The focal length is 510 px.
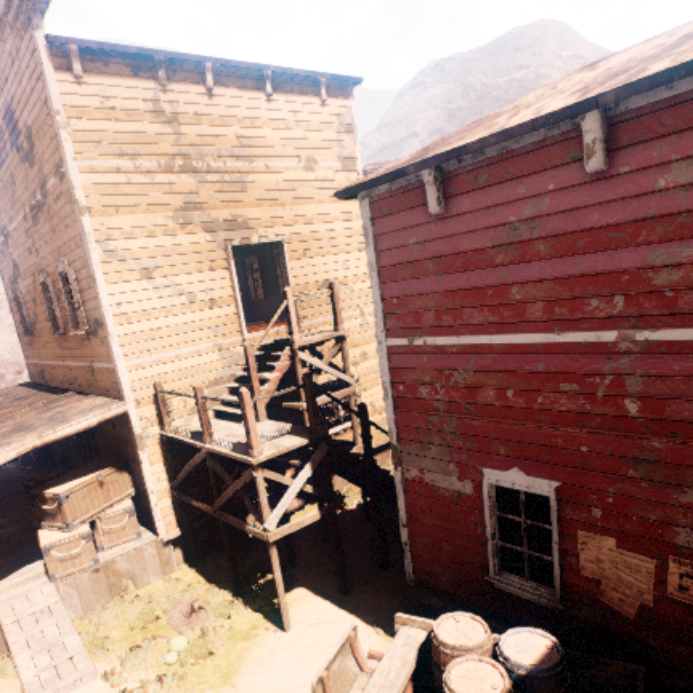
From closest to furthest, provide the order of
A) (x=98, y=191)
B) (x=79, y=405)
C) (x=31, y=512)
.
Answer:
(x=98, y=191) < (x=79, y=405) < (x=31, y=512)

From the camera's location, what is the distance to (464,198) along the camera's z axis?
6.34m

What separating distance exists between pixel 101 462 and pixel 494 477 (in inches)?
356

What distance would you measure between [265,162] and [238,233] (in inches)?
76.9

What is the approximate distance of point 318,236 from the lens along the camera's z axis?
14310mm

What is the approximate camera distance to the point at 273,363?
11241mm

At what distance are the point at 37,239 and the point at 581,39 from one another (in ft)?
312

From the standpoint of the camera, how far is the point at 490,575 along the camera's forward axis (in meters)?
6.92

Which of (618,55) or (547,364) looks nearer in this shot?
(547,364)

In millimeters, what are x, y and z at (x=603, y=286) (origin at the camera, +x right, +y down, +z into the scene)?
(2456, -535, 5418)

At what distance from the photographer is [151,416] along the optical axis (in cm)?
1090

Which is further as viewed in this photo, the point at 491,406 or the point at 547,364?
the point at 491,406

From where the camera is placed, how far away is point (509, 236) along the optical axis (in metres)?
6.02

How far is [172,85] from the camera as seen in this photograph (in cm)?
1153

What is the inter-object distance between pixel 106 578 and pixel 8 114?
11.1 metres

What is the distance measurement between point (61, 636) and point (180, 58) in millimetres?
11902

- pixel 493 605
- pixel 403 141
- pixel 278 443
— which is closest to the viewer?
pixel 493 605

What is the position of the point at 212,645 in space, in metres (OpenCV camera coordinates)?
(-2.42, 5.41, 8.46)

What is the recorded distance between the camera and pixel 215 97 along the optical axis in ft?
40.2

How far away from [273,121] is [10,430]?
9605 mm

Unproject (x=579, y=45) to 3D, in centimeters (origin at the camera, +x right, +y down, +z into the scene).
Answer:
(3289, -4257, 8496)

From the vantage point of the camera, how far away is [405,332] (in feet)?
24.0

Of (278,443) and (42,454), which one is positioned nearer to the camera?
(278,443)
